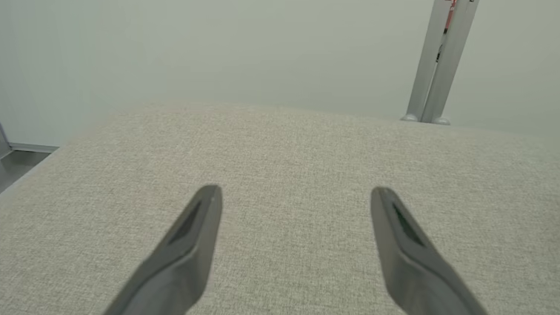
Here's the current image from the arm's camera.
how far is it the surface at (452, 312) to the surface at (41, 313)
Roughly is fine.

Approx. 234 mm

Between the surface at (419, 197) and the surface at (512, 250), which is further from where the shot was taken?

The surface at (419, 197)

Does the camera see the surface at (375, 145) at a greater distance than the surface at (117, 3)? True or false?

False

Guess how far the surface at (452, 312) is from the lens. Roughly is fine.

Approx. 64 mm

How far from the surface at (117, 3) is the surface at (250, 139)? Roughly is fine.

Approx. 517 mm

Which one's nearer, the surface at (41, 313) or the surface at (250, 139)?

The surface at (41, 313)

